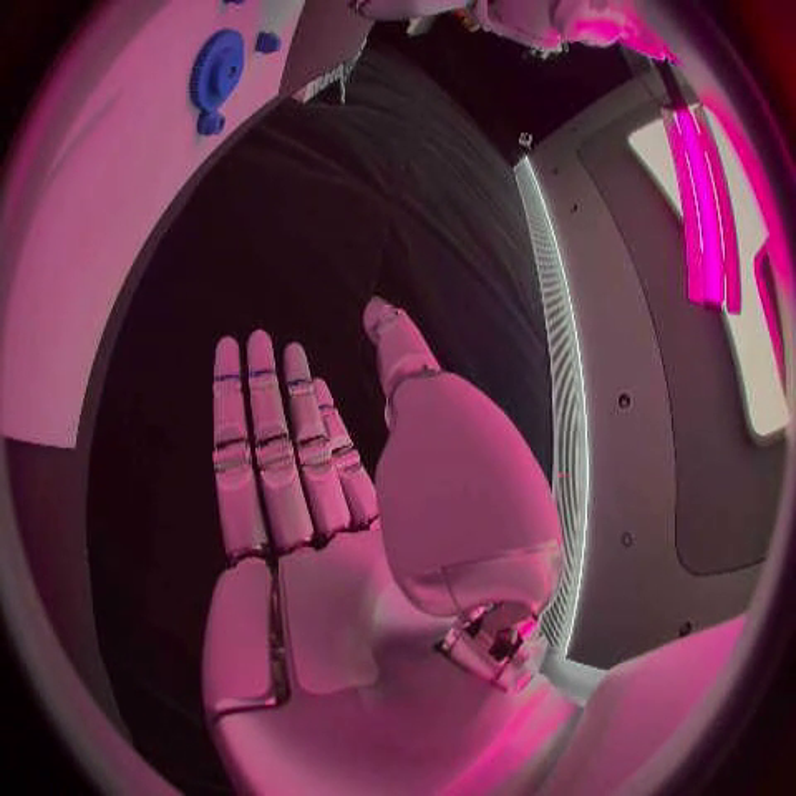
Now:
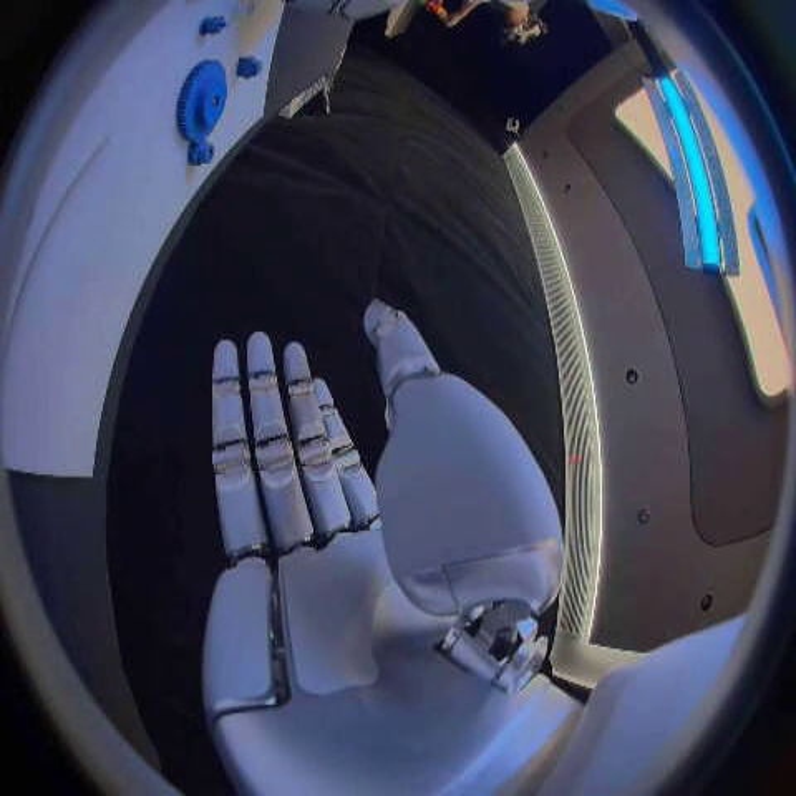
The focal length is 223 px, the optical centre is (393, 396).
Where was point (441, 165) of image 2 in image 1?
[451, 169]
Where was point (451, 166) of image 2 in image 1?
[461, 172]
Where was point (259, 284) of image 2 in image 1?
[259, 269]
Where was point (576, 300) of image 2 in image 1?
[574, 319]
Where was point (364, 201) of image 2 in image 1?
[371, 196]
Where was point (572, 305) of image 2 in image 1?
[570, 323]
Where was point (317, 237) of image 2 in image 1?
[322, 228]
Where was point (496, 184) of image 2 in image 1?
[504, 195]
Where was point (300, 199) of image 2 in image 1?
[308, 187]
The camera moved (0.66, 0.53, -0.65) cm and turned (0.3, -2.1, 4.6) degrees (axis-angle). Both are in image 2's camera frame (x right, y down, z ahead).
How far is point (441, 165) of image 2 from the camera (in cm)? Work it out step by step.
In image 1: (451, 169)
Lens distortion: too large to triangulate
Depth by eye ≈ 102.9 cm
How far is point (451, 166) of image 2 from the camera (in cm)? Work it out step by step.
In image 1: (461, 172)
Lens distortion: too large to triangulate
Depth by eye ≈ 108.2 cm
